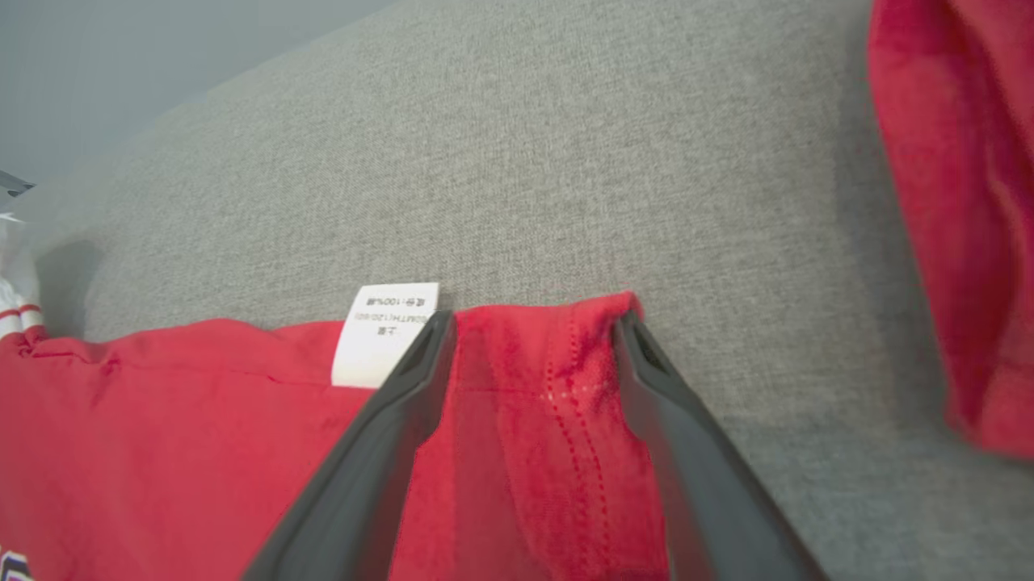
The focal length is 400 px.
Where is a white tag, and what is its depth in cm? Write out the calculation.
Location: (387, 335)
Endpoints: (334, 385), (410, 283)
Span in pixels = √((410 - 334)² + (385 - 283)²) = 127 px
True span ≈ 3.4 cm
Depth = focal length × true span / span in pixels = 400 × 3.4 / 127 = 10.7 cm
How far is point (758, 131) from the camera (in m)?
0.104
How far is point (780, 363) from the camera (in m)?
0.085
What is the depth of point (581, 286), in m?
0.105
